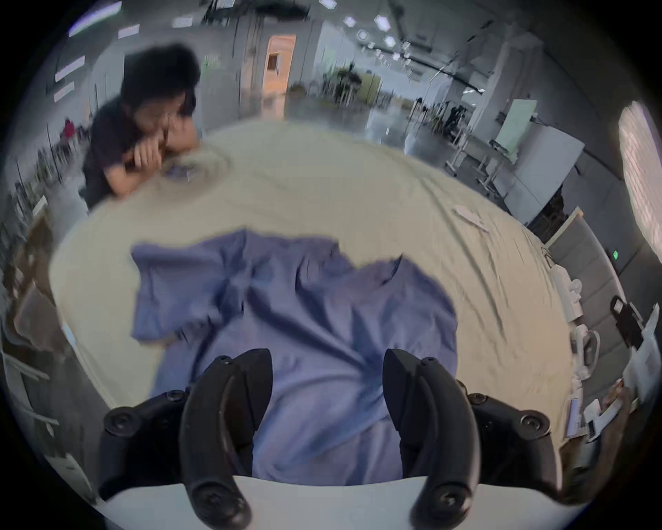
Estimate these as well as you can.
<question>I need to know: is the spot at 447,267 nearer the camera than the spot at 341,396 is?</question>
<answer>Nope</answer>
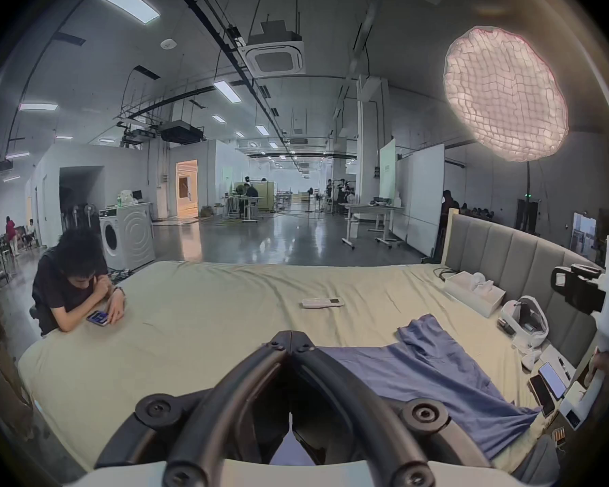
<question>I need to know: is the spot at 165,125 nearer the camera than the spot at 238,132 is?</question>
<answer>Yep</answer>
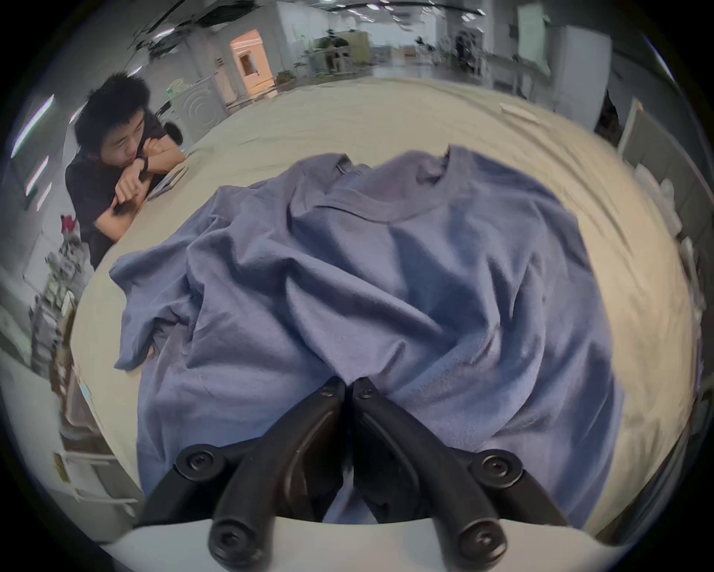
<question>I need to know: is the spot at 424,110 nearer the camera than the spot at 350,366 is?</question>
<answer>Nope</answer>
